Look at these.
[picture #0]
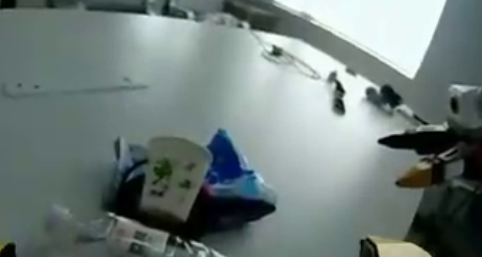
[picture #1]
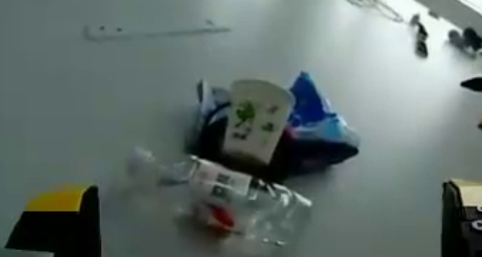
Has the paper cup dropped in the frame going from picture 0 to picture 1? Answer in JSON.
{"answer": "no"}
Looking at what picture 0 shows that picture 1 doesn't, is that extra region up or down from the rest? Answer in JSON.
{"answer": "up"}
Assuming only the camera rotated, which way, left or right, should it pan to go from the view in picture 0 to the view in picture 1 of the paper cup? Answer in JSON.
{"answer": "left"}
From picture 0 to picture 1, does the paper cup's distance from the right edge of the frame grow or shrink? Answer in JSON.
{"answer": "shrink"}
